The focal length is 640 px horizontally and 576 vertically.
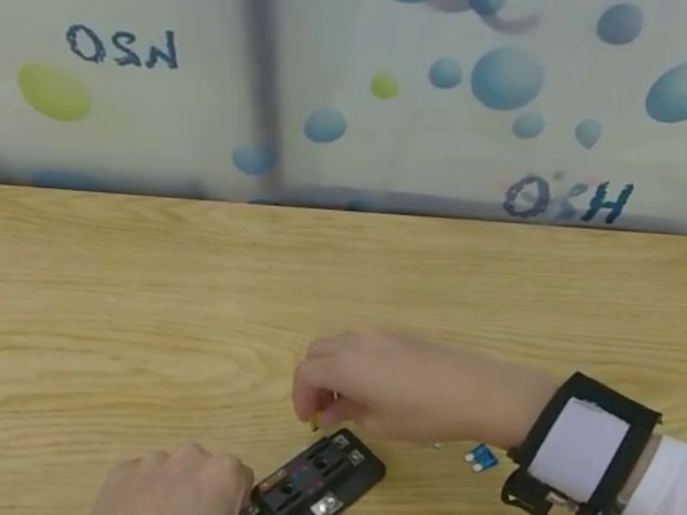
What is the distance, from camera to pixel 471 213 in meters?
0.645

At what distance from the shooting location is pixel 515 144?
58.0 cm

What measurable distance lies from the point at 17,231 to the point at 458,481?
431 mm

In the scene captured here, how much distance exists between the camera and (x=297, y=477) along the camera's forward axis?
0.405 meters

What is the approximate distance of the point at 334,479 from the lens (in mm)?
411

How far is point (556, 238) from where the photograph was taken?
0.620 meters

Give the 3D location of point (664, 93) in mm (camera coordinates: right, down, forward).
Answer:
(275, -155, 528)

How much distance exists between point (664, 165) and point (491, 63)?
0.207 m

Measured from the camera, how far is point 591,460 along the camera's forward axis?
0.289 m

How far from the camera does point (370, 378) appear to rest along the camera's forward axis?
339 mm

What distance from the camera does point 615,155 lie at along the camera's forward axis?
579mm

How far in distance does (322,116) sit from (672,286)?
36.6cm

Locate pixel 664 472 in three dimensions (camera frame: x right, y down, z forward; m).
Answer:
(0.152, 0.113, 0.283)

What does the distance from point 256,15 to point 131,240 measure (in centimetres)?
23.6

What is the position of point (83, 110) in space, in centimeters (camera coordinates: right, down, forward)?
(-20.9, -13.2, 55.6)

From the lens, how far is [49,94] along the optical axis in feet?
1.795

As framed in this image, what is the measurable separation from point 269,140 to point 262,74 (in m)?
0.067
